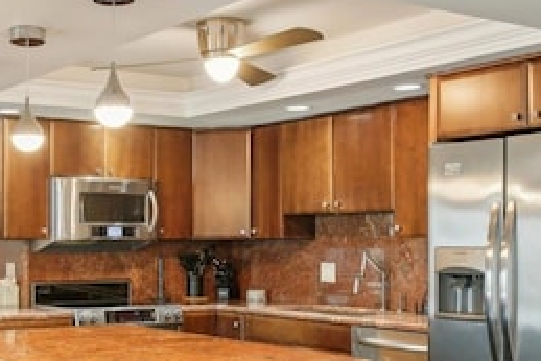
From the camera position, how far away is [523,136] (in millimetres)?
3940

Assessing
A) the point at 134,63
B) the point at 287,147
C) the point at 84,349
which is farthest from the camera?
the point at 287,147

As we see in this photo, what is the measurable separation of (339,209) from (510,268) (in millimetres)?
1793

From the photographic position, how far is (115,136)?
5.97m

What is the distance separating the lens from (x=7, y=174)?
5521 millimetres

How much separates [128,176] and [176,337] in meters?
2.44

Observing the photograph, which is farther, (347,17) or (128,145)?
(128,145)

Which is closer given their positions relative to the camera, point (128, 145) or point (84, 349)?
point (84, 349)

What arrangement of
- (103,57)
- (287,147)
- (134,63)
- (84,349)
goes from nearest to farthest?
(84,349) → (103,57) → (134,63) → (287,147)

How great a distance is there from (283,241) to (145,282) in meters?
1.07

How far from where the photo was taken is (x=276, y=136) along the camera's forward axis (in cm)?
605

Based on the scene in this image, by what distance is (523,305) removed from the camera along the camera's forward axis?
12.7ft

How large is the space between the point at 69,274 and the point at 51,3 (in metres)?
3.60

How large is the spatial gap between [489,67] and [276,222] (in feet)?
7.32

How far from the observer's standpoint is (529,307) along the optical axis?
3.85 metres

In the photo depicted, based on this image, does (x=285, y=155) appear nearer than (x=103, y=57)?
No

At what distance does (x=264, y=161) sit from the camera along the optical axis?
6.12 metres

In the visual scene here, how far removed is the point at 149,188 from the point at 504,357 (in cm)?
290

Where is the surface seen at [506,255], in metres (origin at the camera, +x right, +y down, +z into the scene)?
(0.97, 0.32, 3.91)

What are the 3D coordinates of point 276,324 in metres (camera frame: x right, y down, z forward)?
(0.03, 0.88, 5.43)

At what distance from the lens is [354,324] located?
15.9ft

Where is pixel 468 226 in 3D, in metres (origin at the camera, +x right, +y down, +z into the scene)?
(0.86, 0.21, 4.11)

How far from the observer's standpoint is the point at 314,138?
18.9ft
